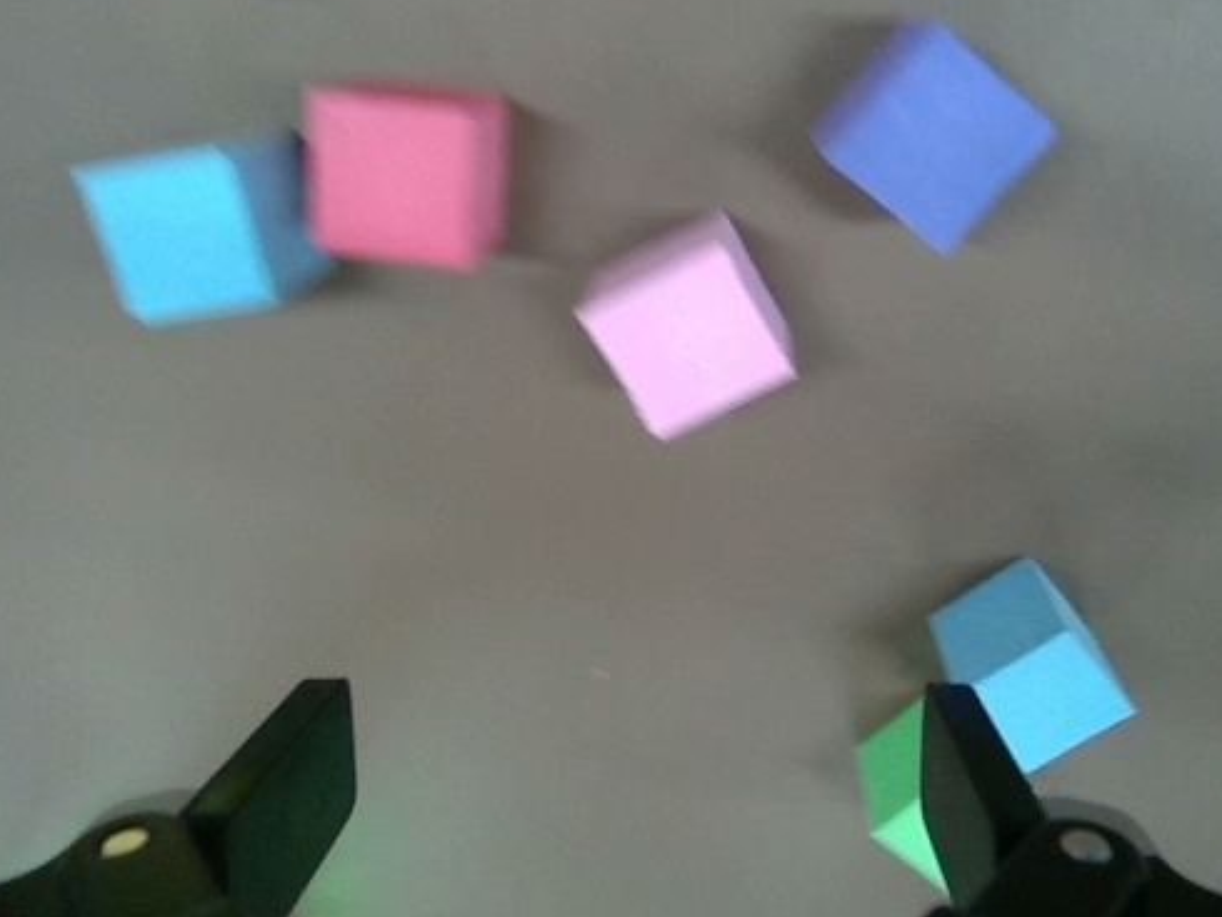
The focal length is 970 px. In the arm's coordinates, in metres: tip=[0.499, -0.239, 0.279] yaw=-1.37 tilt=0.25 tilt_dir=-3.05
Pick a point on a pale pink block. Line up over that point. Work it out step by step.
Pale pink block: pixel (680, 316)
Going straight down, the gripper lands at: (685, 334)
Offset right in the image ≈ -0.002 m
Offset up in the image ≈ 0.007 m
Image right, in the arm's axes = (cos(yaw), sin(yaw)) = (cos(-1.37), sin(-1.37)) = (0.199, -0.980)
Image up, in the arm's axes = (-sin(yaw), cos(yaw)) = (0.980, 0.199)
Move = offset right * image right + offset up * image up = -0.002 * (0.199, -0.980) + 0.007 * (0.980, 0.199) = (0.006, 0.003) m
Goal = tip + move = (0.499, -0.239) + (0.006, 0.003) = (0.505, -0.236) m
Distance to move = sqrt(0.006^2 + 0.003^2) = 0.007 m
Lined up to begin with (within 0.02 m)? 0.007 < 0.02, so yes
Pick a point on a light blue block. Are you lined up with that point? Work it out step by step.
Light blue block: pixel (1015, 640)
Going straight down, the gripper lands at: (685, 334)
Offset right in the image ≈ 0.148 m
Offset up in the image ≈ -0.154 m
Image right, in the arm's axes = (cos(yaw), sin(yaw)) = (cos(-1.37), sin(-1.37)) = (0.199, -0.980)
Image up, in the arm's axes = (-sin(yaw), cos(yaw)) = (0.980, 0.199)
Move = offset right * image right + offset up * image up = 0.148 * (0.199, -0.980) + (-0.154) * (0.980, 0.199) = (-0.121, -0.176) m
Goal = tip + move = (0.499, -0.239) + (-0.121, -0.176) = (0.378, -0.415) m
Distance to move = sqrt((-0.121)^2 + (-0.176)^2) = 0.214 m
Lined up (within 0.02 m)? 0.214 >= 0.02, so no
